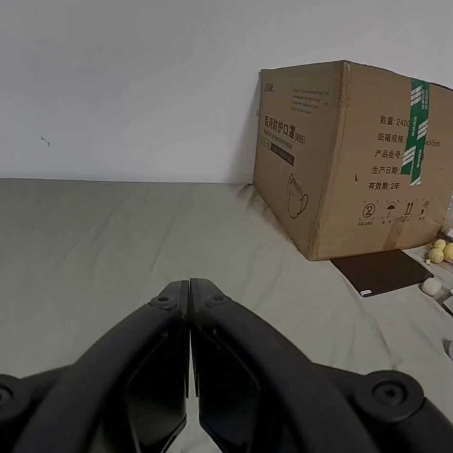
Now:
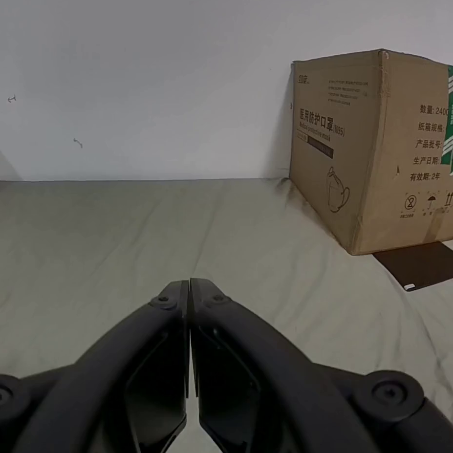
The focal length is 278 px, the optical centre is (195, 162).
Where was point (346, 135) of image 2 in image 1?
[307, 143]
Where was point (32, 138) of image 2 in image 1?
[1, 134]
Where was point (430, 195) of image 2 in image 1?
[389, 204]
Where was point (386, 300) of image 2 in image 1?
[341, 305]
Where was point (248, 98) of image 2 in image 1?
[215, 104]
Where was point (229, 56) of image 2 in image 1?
[198, 62]
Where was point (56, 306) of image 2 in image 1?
[15, 300]
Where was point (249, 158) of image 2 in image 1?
[214, 163]
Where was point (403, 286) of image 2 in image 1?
[360, 292]
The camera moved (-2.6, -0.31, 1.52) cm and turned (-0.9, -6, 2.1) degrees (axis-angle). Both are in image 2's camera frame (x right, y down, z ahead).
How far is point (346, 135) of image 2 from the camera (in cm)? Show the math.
Same point in image 1: (307, 143)
Lens distortion: too large to triangulate
Depth by eye: about 66.7 cm
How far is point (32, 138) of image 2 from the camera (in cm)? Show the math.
Same point in image 1: (1, 134)
Lens distortion: too large to triangulate
Depth by eye: about 115.0 cm
